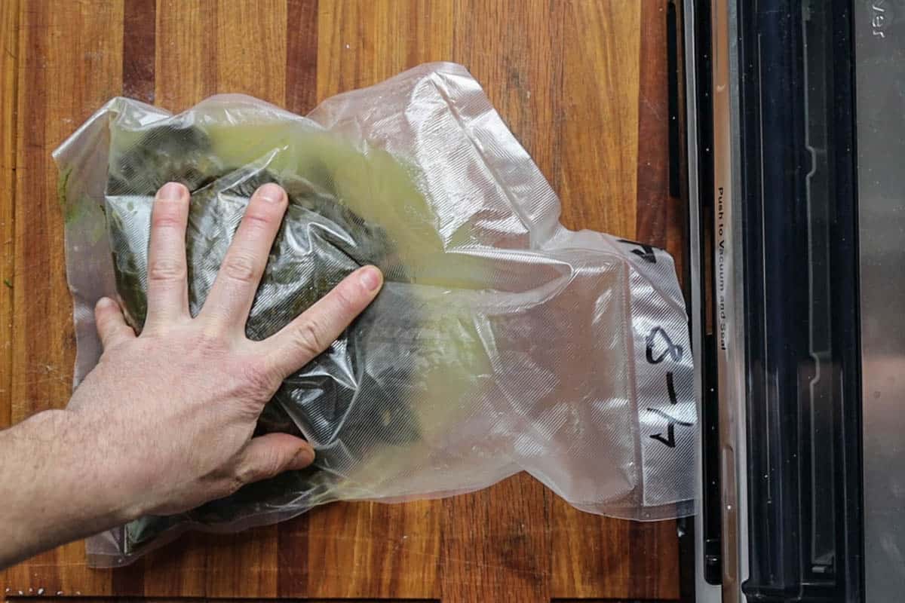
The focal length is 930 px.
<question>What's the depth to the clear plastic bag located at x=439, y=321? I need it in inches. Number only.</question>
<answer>19.4</answer>
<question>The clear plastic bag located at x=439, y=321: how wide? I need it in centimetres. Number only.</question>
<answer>25.2</answer>
